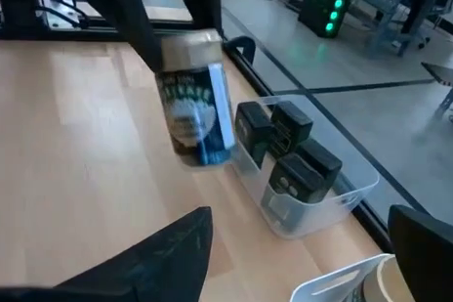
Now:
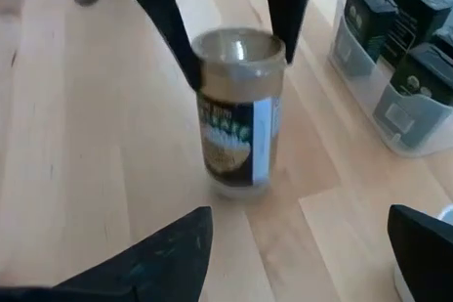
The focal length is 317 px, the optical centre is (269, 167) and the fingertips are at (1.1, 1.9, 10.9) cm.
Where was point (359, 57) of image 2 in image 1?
[246, 159]
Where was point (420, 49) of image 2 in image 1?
[288, 157]
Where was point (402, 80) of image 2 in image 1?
[277, 179]
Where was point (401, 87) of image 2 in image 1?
[277, 184]
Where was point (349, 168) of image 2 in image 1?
[240, 252]
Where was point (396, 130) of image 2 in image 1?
[278, 217]
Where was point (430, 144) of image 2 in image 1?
[304, 227]
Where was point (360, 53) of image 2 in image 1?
[247, 156]
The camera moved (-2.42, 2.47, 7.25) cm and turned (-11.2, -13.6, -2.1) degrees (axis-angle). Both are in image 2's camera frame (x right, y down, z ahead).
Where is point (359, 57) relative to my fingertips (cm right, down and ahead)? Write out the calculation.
Match in image 1: (246, 159)
Lens distortion: small
With the camera's turn undone = (246, 159) rotated by (11.2, 13.6, 2.1) degrees = (324, 96)
Shift in y = 96 - 57 = 39 px
Pixels from centre = 96 - 167 = -71 px
Depth = (focal length · move down - pixels from centre · move ahead) / shift = (317 · 2.47 - (-71) · 7.25) / 39 = (782.99 - (-514.75)) / 39 = 1297.74 / 39 = 33.3 cm
Right of the camera ≈ 9.5 cm
Down from the camera ≈ -11.7 cm
Offset = (right, down, depth) - fingertips = (9.5, -11.7, 33.3) - (1.1, 1.9, 10.9) = (8.4, -13.6, 22.4) cm
Between the fingers? no
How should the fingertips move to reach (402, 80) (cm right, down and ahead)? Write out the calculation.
Match in image 1: (277, 179)
Lens distortion: small
With the camera's turn undone = (277, 179) rotated by (11.2, 13.6, 2.1) degrees = (356, 117)
Shift in x = 356 - 402 = -46 px
Pixels from centre = 356 - 269 = 87 px
Depth = (focal length · move right - pixels from centre · move ahead) / shift = (317 · (-2.42) - 87 · 7.25) / (-46) = (-767.14 - 630.75) / (-46) = -1397.89 / (-46) = 30.4 cm
Right of the camera ≈ 12.9 cm
Down from the camera ≈ -8.4 cm
Offset = (right, down, depth) - fingertips = (12.9, -8.4, 30.4) - (1.1, 1.9, 10.9) = (11.8, -10.3, 19.5) cm
Between the fingers? no
